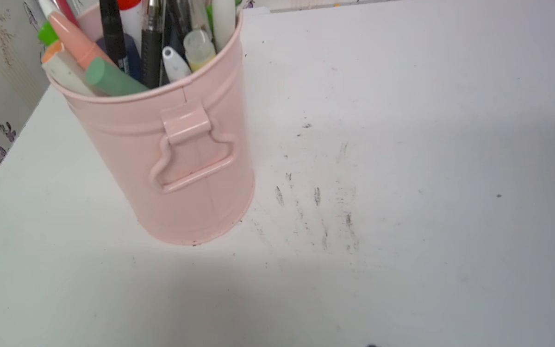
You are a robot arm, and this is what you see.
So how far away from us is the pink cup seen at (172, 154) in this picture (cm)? 13.2 cm
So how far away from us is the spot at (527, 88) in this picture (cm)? 28.7 cm
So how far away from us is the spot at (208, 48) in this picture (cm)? 12.1 cm
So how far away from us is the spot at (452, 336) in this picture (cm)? 17.4 cm
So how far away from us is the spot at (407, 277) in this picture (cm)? 19.2 cm
